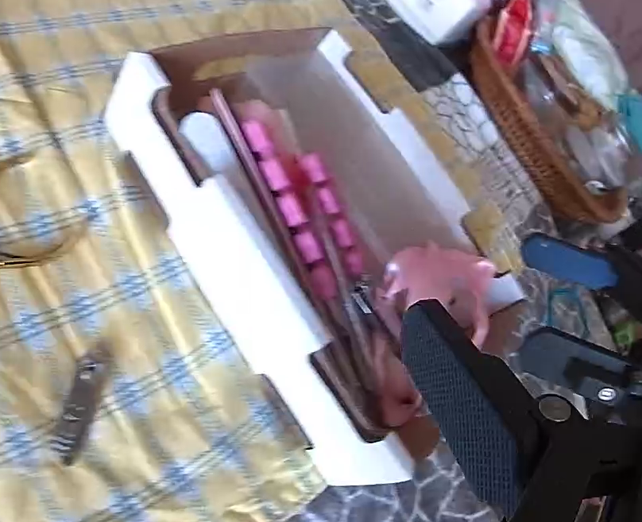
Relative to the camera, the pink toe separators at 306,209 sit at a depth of 0.25 metres.
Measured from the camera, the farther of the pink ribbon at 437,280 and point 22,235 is the pink ribbon at 437,280.
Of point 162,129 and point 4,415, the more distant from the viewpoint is point 162,129.
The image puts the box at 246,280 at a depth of 0.23 metres.
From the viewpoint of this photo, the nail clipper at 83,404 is 0.19 metres away.
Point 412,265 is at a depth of 0.29 metres.
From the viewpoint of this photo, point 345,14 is 0.49 metres away.
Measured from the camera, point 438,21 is 0.55 metres away.
